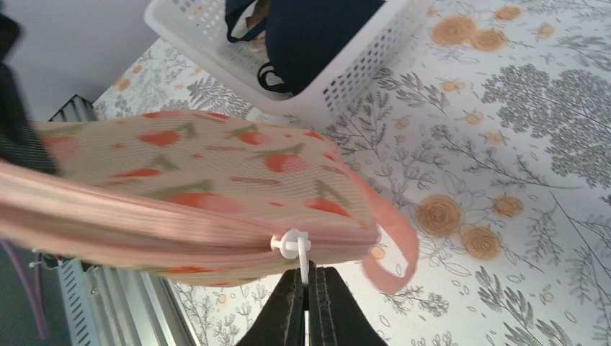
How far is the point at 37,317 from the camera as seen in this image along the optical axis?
0.42 meters

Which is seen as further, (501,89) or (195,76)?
(195,76)

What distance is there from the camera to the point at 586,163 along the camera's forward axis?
0.833 ft

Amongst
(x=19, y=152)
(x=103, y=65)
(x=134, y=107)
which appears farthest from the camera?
(x=103, y=65)

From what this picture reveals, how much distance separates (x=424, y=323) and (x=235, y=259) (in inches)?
8.58

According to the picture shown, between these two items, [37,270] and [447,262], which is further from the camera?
[37,270]

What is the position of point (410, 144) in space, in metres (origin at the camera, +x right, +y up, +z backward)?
(0.107, 0.032, -0.320)

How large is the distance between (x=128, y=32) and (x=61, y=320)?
520 millimetres

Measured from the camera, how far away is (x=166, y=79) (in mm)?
540

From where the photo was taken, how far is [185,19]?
46.3cm

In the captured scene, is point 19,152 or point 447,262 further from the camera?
point 447,262

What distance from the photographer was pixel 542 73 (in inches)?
11.67

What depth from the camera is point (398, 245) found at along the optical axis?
28.6 centimetres

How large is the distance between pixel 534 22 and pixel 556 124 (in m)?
0.12

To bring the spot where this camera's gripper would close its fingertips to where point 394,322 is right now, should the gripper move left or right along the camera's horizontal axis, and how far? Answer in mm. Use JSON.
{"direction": "right", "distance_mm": 73}

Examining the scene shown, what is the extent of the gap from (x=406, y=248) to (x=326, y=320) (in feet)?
0.78

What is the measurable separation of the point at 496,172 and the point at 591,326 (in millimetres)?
128

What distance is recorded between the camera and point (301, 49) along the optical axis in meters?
0.35

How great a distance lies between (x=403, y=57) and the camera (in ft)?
1.20

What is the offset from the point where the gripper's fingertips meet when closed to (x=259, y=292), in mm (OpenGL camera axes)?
(-52, -87, -225)

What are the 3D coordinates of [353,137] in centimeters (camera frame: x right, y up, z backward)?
(5.2, 4.3, -34.9)

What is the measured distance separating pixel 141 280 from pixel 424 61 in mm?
433

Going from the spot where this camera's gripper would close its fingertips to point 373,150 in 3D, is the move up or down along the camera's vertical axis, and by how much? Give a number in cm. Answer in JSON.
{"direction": "up", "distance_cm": 6.1}

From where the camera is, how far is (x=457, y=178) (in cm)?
28.9

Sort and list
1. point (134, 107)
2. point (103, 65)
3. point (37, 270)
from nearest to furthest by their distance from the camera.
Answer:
point (37, 270)
point (134, 107)
point (103, 65)

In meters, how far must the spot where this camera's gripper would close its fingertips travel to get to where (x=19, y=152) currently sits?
0.12

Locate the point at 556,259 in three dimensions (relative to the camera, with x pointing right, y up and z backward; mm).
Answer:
(193, -64, -237)
